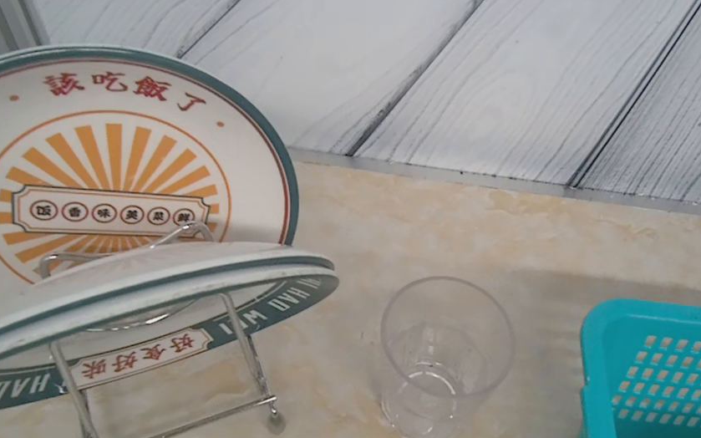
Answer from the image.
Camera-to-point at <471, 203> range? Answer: ~51.9 cm
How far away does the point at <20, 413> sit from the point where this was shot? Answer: ~36.8 cm
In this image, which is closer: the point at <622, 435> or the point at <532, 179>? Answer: The point at <622, 435>
